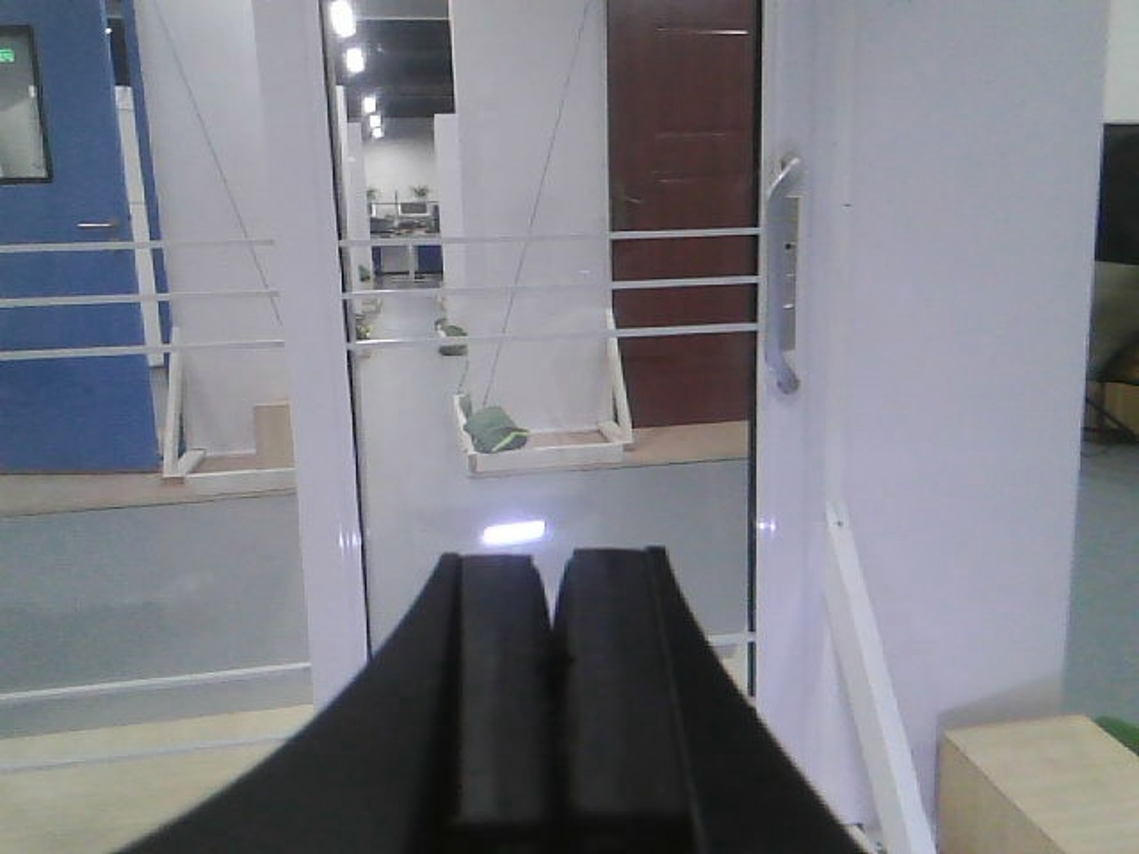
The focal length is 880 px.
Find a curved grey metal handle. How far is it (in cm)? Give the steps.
Position in the image: (780, 223)
Opposite edges: (781, 392), (783, 164)
Apparent size = √((783 − 781)² + (392 − 164)²) = 228 px
Real size ≈ 33.9 cm
Depth = focal length × real size ÷ apparent size = 880 × 33.9 ÷ 228 = 130.8 cm
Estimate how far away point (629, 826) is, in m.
0.07
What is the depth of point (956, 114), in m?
1.22
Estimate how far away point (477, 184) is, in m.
1.20
